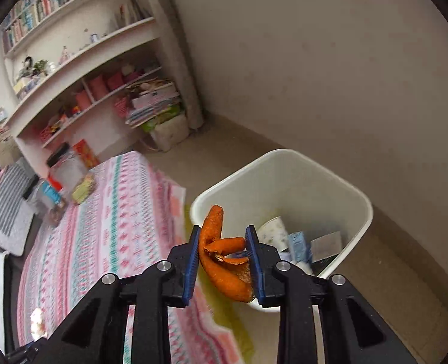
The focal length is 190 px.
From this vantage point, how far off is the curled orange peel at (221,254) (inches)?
~3.9in.

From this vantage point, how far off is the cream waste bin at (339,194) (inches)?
~10.1in.

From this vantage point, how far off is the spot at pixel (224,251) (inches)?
~4.0in.

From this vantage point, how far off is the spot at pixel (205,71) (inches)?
~32.4in.

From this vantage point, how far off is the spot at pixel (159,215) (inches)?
~13.0in.

